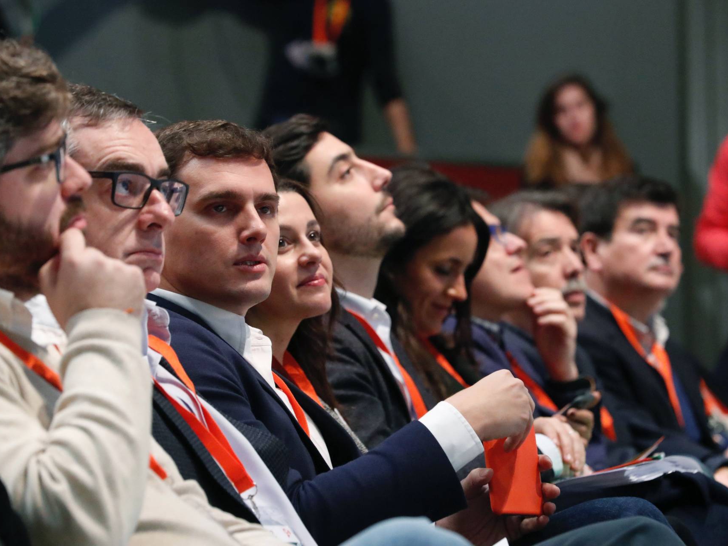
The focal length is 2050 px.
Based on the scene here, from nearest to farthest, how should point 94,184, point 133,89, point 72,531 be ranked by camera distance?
point 72,531 → point 94,184 → point 133,89

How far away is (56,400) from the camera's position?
2710mm

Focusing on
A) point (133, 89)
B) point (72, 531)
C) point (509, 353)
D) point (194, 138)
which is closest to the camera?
point (72, 531)

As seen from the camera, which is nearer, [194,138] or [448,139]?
[194,138]

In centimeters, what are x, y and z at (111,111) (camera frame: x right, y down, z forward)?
(-43, -27, 347)

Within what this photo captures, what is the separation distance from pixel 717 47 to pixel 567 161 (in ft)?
8.18

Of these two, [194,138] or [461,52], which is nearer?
[194,138]

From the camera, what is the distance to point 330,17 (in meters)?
10.7

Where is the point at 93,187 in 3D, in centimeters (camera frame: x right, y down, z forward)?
(-43, -14, 327)

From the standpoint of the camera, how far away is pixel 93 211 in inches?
127

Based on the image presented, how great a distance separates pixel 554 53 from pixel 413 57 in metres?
0.88

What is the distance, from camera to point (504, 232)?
717cm

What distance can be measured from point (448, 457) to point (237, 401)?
0.38 metres

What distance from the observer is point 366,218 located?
5457mm

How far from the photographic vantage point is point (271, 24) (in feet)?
38.5

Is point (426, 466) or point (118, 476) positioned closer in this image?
point (118, 476)

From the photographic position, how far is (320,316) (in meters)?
4.86

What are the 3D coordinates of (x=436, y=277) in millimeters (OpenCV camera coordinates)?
(216, 15, 6061)

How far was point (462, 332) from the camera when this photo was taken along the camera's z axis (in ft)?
20.7

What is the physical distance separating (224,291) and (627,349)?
3693 mm

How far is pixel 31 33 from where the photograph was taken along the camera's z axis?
31.8 ft

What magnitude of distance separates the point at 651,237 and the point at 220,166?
436 cm

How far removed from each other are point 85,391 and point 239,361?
1.32 metres
